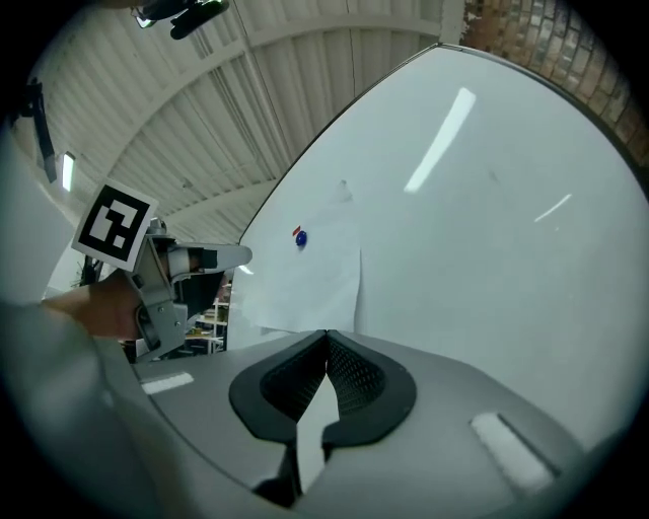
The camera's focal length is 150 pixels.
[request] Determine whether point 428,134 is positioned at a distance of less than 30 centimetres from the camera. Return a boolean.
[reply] true
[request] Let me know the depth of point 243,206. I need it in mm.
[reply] about 2136 millimetres
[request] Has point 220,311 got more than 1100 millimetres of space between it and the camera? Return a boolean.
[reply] true
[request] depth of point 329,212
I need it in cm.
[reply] about 23.6 centimetres
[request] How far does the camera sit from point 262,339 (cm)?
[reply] about 31.9 centimetres
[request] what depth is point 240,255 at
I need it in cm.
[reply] about 17.0 centimetres
